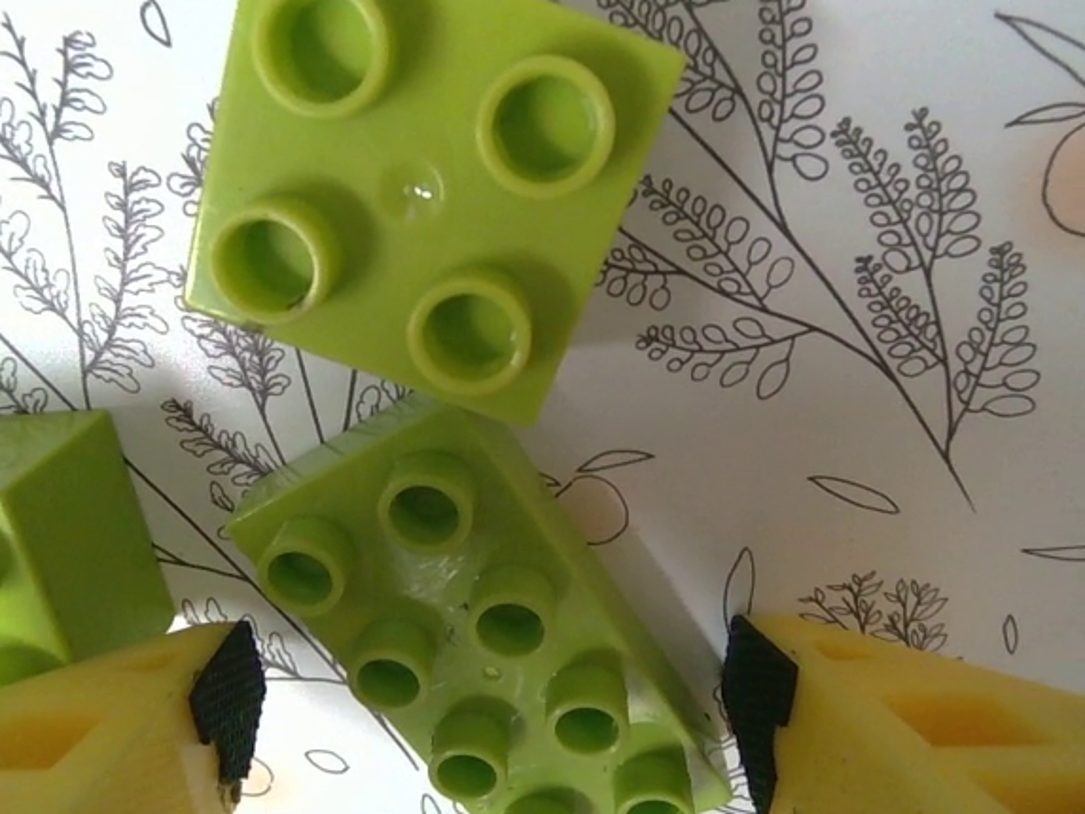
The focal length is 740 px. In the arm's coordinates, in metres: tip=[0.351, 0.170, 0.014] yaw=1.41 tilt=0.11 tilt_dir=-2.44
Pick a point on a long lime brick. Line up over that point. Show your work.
Long lime brick: at (480, 648)
Spot straight below the gripper: (494, 654)
Offset right in the image ~ -0.001 m
Offset up in the image ~ 0.011 m
Image right, in the arm's axes = (cos(yaw), sin(yaw)) = (cos(1.41), sin(1.41)) = (0.160, 0.987)
Image up, in the arm's axes = (-sin(yaw), cos(yaw)) = (-0.987, 0.160)
Move = offset right * image right + offset up * image up = -0.001 * (0.160, 0.987) + 0.011 * (-0.987, 0.160) = (-0.011, 0.001) m
New position = tip + move = (0.351, 0.170) + (-0.011, 0.001) = (0.340, 0.171) m
Distance to move = sqrt((-0.011)**2 + 0.001**2) = 0.011 m
Lined up before the move (within 0.02 m)? 0.011 < 0.02, so yes
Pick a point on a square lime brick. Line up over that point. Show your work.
Square lime brick: at (432, 165)
Spot straight below the gripper: (494, 654)
Offset right in the image ~ -0.003 m
Offset up in the image ~ 0.061 m
Image right, in the arm's axes = (cos(yaw), sin(yaw)) = (cos(1.41), sin(1.41)) = (0.160, 0.987)
Image up, in the arm's axes = (-sin(yaw), cos(yaw)) = (-0.987, 0.160)
Move = offset right * image right + offset up * image up = -0.003 * (0.160, 0.987) + 0.061 * (-0.987, 0.160) = (-0.061, 0.007) m
New position = tip + move = (0.351, 0.170) + (-0.061, 0.007) = (0.290, 0.177) m
Distance to move = sqrt((-0.061)**2 + 0.007**2) = 0.061 m
Lined up before the move (within 0.02 m)? 0.061 >= 0.02, so no
